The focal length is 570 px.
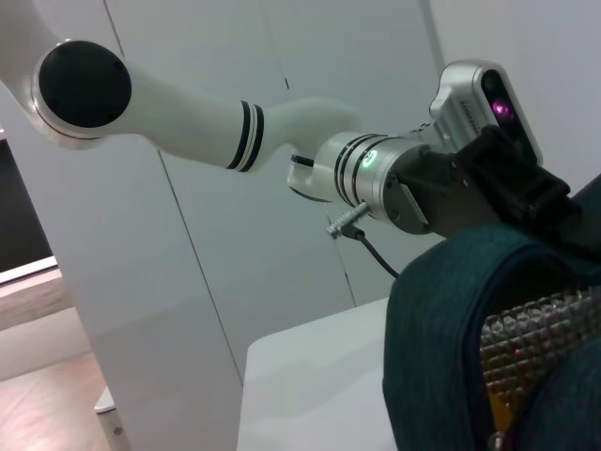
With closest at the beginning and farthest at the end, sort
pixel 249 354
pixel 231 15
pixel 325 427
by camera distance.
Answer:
pixel 325 427 → pixel 249 354 → pixel 231 15

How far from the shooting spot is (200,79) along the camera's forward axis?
1.43 metres

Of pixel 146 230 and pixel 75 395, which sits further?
pixel 75 395

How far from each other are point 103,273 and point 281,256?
49.1 cm

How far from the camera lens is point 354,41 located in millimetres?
1387

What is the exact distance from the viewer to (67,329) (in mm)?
3784

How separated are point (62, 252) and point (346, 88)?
34.64 inches

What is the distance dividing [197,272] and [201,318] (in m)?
0.13

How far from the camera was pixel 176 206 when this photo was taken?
151.4 cm

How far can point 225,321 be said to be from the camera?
1.58 meters

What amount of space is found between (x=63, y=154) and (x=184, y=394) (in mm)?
737

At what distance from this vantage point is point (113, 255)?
5.096 ft

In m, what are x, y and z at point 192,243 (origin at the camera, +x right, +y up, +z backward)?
(-0.311, -0.041, -1.539)

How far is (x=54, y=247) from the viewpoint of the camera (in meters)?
1.56

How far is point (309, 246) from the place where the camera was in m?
1.51

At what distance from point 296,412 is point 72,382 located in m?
2.78

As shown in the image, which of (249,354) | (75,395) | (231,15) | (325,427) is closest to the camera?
(325,427)

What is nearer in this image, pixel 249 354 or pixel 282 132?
pixel 282 132

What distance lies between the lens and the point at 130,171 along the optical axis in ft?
4.91

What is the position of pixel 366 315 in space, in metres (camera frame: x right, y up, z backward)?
(0.076, -0.110, -0.722)

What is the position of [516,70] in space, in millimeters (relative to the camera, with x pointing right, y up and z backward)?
(370, 279, -1016)

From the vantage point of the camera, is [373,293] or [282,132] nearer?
[282,132]

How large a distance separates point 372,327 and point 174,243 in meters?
0.97
